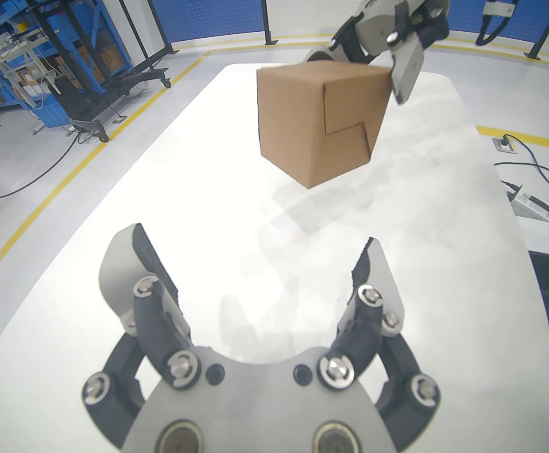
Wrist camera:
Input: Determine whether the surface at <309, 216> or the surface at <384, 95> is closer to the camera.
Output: The surface at <384, 95>.
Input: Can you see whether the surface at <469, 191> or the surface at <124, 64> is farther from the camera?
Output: The surface at <124, 64>.
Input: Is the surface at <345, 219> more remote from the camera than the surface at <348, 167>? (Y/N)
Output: Y.
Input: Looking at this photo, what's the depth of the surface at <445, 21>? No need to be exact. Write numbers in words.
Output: One hundred thirty-five millimetres.
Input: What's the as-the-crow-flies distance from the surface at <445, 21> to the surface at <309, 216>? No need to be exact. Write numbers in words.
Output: Two hundred twelve millimetres.
